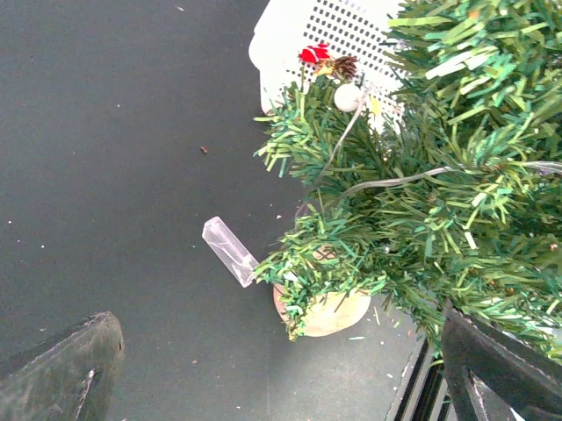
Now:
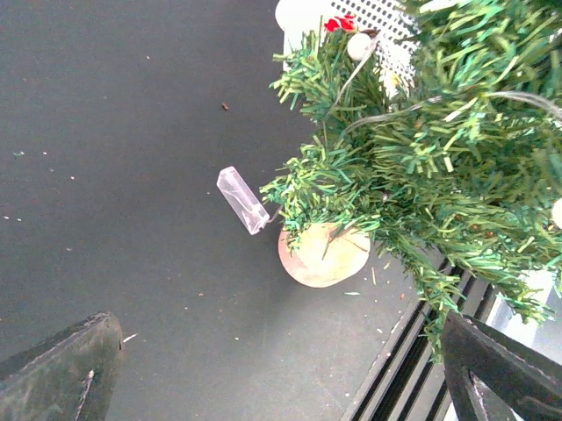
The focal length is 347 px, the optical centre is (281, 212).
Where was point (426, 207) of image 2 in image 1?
[434, 260]
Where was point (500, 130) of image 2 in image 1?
[524, 196]
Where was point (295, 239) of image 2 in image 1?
[299, 326]
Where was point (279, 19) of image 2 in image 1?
[253, 58]
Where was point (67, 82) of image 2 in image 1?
[31, 141]
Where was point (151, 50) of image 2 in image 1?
[121, 97]
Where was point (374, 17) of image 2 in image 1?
[348, 44]
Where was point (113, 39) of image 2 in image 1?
[79, 89]
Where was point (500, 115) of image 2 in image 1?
[527, 186]
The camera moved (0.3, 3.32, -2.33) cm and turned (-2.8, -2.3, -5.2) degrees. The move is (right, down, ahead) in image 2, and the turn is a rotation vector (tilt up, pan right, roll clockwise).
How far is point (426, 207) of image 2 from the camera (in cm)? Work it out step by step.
Same point in image 1: (434, 260)
Lens distortion: small
Corrected for the turn = (434, 260) rotated by (2.8, 2.3, 5.2) degrees = (446, 258)
Disparity in y = 258 - 207 = 51 px
Pixels from centre = 258 - 212 = 46 px
Depth = (focal length * move down - pixels from centre * move ahead) / disparity = (347 * 3.32 - 46 * (-2.33)) / 51 = (1152.04 - (-107.18)) / 51 = 1259.22 / 51 = 24.7 cm
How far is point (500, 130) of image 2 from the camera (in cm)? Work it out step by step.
Same point in image 1: (524, 196)
Lens distortion: small
Corrected for the turn = (524, 196) rotated by (2.8, 2.3, 5.2) degrees = (547, 202)
Disparity in y = 202 - 130 = 72 px
Pixels from centre = 202 - 212 = -10 px
Depth = (focal length * move down - pixels from centre * move ahead) / disparity = (347 * 3.32 - (-10) * (-2.33)) / 72 = (1152.04 - 23.3) / 72 = 1128.74 / 72 = 15.7 cm
